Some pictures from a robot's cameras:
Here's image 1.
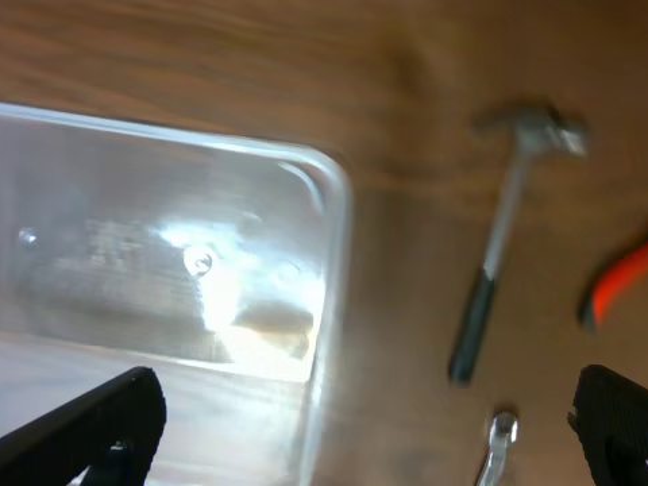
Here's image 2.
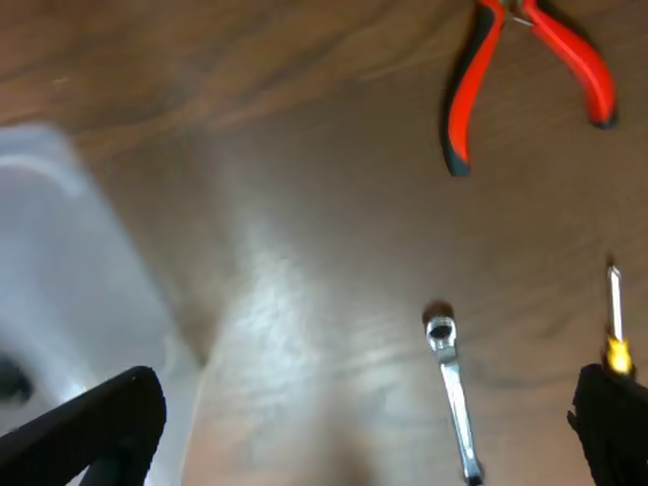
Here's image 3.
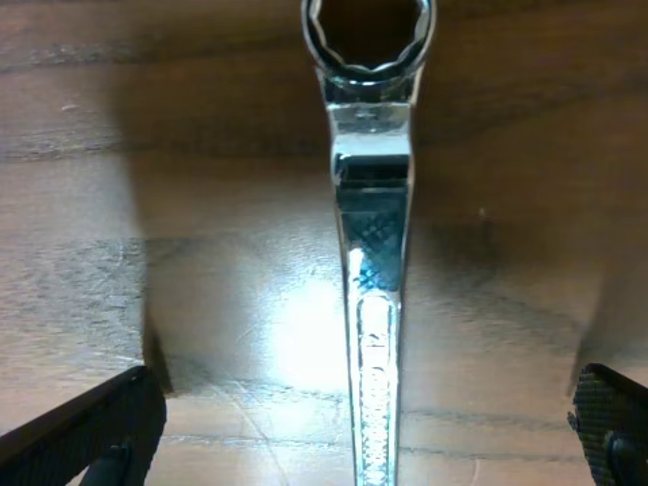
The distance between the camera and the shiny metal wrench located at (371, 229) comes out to 7.5cm.
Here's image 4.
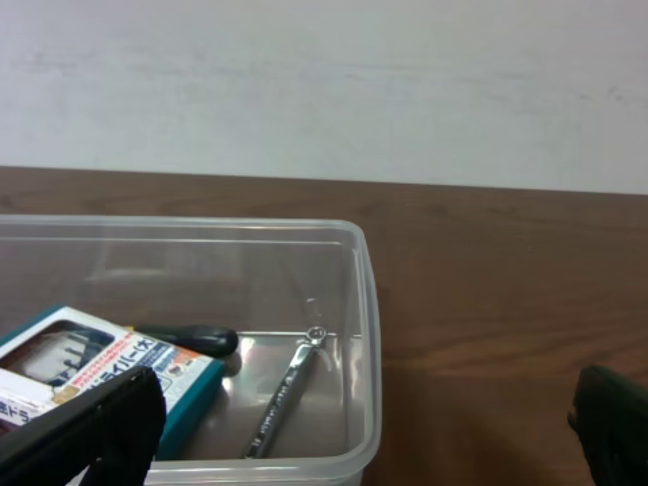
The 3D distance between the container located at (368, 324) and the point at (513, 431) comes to 13.6cm.
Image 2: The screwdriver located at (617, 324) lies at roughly 25.8cm from the camera.
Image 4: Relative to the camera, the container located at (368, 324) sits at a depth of 22.8cm.
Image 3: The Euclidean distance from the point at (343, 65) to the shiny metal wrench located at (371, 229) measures 2.7cm.
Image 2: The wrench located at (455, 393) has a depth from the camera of 27.9cm.
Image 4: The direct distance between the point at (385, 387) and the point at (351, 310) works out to 6.5cm.
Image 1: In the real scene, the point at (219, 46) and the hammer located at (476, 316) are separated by 23.2cm, point to point.
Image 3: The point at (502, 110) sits 7.0cm from the camera.
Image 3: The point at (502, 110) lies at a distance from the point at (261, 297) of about 5.7cm.
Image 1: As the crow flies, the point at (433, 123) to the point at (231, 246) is 15.3cm.
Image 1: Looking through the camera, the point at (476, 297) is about 27.7cm away.
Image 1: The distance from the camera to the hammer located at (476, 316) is 27.9cm.
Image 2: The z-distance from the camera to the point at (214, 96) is 20.9cm.
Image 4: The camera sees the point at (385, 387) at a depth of 30.8cm.
